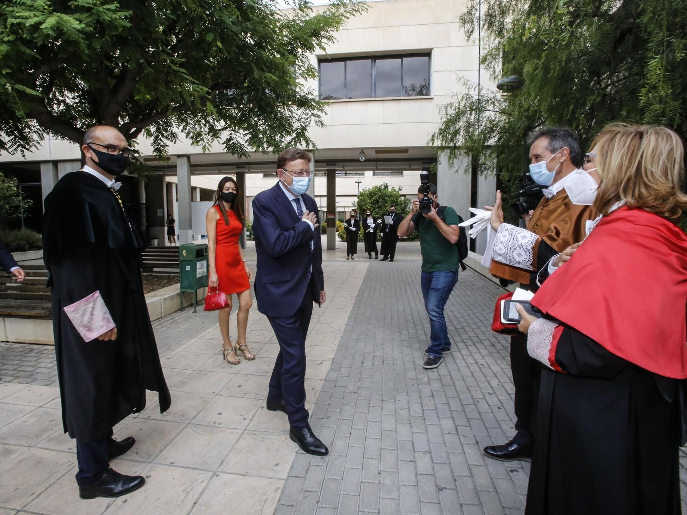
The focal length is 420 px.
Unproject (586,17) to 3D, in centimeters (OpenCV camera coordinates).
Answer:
(276, -273, 473)

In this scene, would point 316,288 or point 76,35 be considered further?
point 76,35

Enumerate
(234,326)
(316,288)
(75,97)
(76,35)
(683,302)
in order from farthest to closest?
(75,97) > (234,326) > (76,35) > (316,288) > (683,302)

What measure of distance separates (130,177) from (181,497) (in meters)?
17.8

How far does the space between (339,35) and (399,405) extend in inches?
614

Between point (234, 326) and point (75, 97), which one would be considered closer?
point (234, 326)

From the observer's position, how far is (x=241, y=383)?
13.4 feet

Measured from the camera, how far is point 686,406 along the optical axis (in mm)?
1461

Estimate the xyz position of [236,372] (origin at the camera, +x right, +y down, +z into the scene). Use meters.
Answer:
(-1.13, 1.21, 4.38)

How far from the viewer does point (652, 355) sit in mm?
1315

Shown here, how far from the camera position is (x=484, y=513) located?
233 centimetres

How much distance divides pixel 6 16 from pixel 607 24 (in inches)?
257

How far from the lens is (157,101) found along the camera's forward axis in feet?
24.6

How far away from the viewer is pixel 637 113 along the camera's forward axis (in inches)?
169

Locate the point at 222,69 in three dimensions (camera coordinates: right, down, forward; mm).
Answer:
(-2011, -3118, 6908)

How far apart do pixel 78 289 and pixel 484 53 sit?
9856 millimetres

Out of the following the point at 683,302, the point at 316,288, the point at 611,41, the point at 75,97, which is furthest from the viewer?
the point at 75,97

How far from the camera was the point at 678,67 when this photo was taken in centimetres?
345

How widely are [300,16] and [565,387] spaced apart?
8.83m

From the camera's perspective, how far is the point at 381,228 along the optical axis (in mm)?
17941

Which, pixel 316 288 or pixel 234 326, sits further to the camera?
pixel 234 326

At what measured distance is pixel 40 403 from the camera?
3638mm

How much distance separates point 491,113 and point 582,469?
31.6 feet
